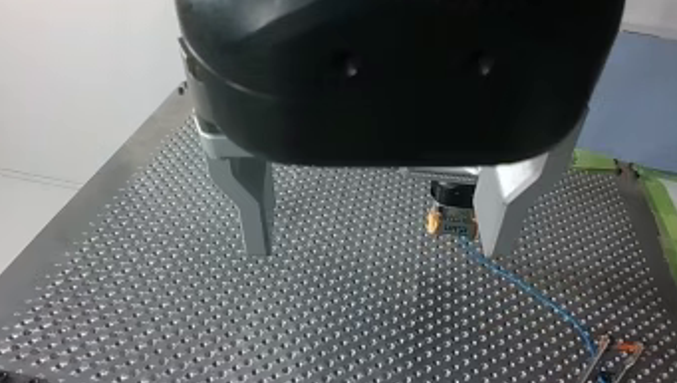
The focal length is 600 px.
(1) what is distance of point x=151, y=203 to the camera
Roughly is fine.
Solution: ~0.80 m
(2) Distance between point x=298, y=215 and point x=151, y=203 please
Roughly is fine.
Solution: ~0.19 m
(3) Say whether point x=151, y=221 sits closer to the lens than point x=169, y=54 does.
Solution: Yes
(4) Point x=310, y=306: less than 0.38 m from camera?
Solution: No
